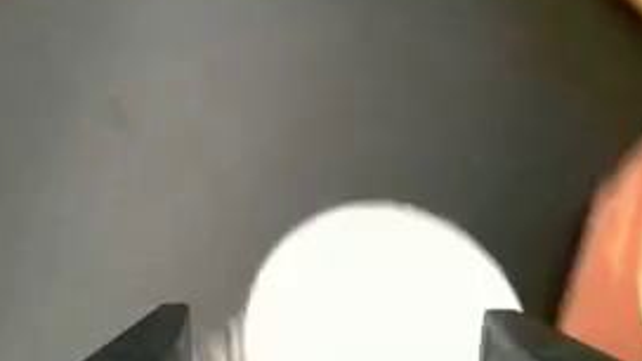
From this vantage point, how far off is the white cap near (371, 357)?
11.4 cm
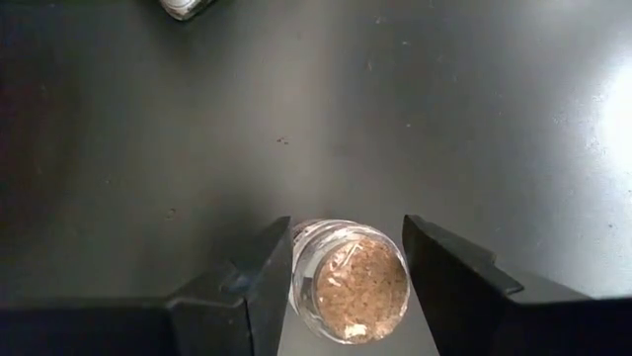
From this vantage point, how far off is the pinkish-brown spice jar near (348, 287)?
9.8 cm
